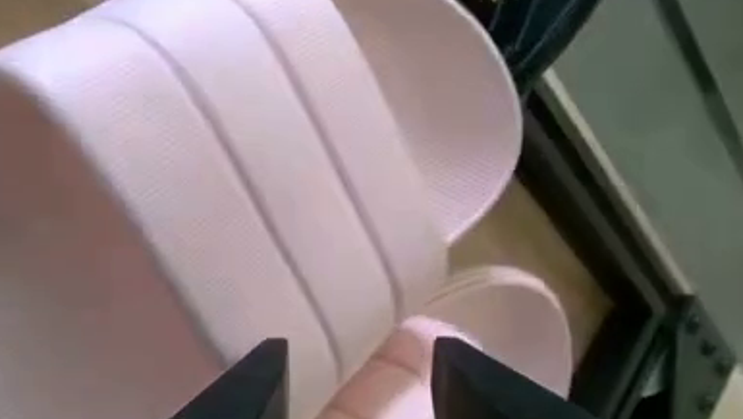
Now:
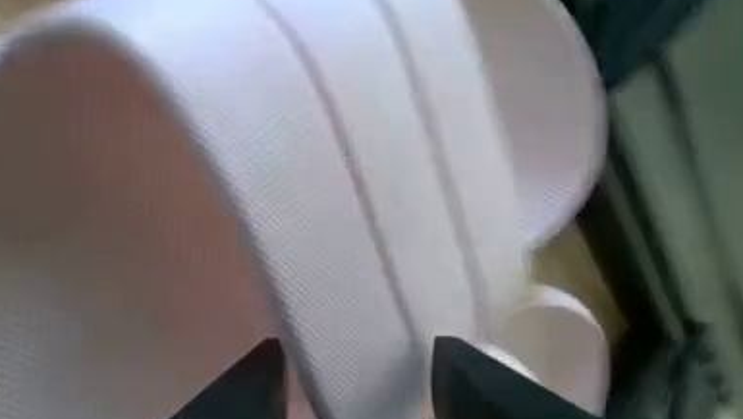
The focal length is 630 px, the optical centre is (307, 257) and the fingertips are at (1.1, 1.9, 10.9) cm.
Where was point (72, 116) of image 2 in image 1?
[15, 141]
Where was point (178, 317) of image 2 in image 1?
[131, 313]
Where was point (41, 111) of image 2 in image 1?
out of view
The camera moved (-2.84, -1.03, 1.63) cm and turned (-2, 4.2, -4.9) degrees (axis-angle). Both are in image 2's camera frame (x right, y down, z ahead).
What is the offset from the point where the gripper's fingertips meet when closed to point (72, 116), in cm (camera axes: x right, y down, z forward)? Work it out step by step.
Match in image 1: (15, 141)
Lens distortion: small
Without the rotation = (15, 141) rotated by (2, -4.2, 4.9) degrees = (-33, 86)
Shift in x = -33 - 72 = -105 px
Pixels from centre = -33 - 307 = -340 px
Depth = (focal length * move right - pixels from centre * move ahead) / shift = (630 * (-2.84) - (-340) * 1.63) / (-105) = (-1789.2 - (-554.2)) / (-105) = -1235 / (-105) = 11.8 cm
Right of the camera = (x - centre x) * depth / focal length = (72 - 307) * 11.8 / 630 = -4.4 cm
Down from the camera = (y - centre y) * depth / focal length = (116 - 257) * 11.8 / 630 = -2.6 cm
From the fingertips = (right, down, depth) - fingertips = (-4.4, -2.6, 11.8) - (1.1, 1.9, 10.9) = (-5.5, -4.5, 0.9) cm
Between the fingers? no
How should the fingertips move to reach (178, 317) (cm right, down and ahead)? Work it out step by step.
Match in image 1: (131, 313)
Lens distortion: small
Without the rotation = (131, 313) rotated by (2, -4.2, 4.9) degrees = (77, 274)
Shift in x = 77 - 178 = -101 px
Pixels from centre = 77 - 307 = -230 px
Depth = (focal length * move right - pixels from centre * move ahead) / shift = (630 * (-2.84) - (-230) * 1.63) / (-101) = (-1789.2 - (-374.9)) / (-101) = -1414.3 / (-101) = 14.0 cm
Right of the camera = (x - centre x) * depth / focal length = (178 - 307) * 14.0 / 630 = -2.9 cm
Down from the camera = (y - centre y) * depth / focal length = (317 - 257) * 14.0 / 630 = 1.3 cm
From the fingertips = (right, down, depth) - fingertips = (-2.9, 1.3, 14.0) - (1.1, 1.9, 10.9) = (-4.0, -0.6, 3.1) cm
Between the fingers? no
